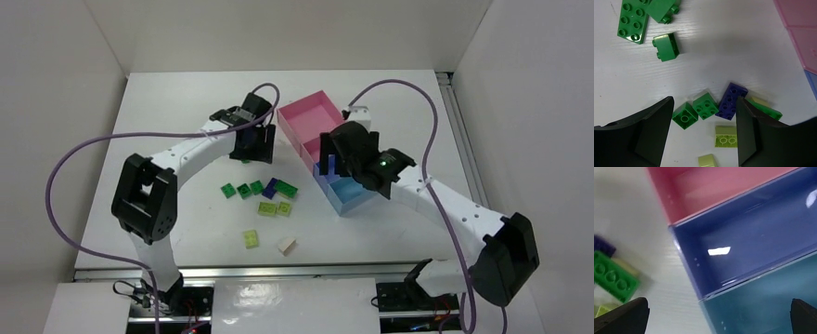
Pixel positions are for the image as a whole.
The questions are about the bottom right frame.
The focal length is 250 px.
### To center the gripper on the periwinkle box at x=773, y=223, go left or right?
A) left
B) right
B

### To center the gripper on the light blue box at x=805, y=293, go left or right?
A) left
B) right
B

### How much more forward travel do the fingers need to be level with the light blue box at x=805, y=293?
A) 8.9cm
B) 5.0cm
A

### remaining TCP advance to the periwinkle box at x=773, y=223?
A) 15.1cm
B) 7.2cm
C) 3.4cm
A

